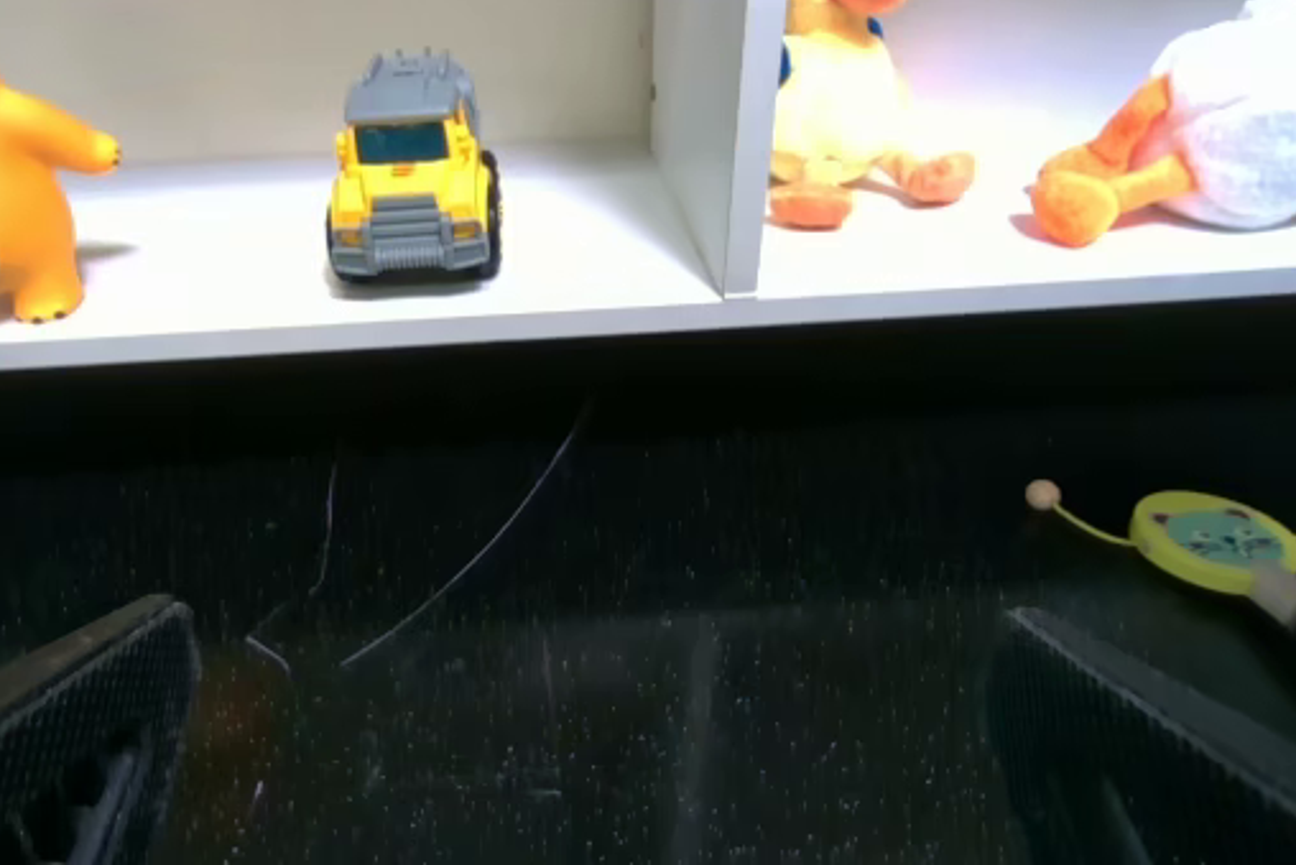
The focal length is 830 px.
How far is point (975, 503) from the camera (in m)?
0.345
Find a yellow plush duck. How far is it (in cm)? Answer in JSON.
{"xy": [843, 136], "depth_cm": 35.9}
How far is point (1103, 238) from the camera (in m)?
0.319
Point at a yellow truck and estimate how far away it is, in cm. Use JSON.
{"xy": [417, 179], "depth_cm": 28.6}
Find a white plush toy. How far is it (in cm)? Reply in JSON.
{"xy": [1233, 146], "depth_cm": 29.8}
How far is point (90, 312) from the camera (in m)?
0.309
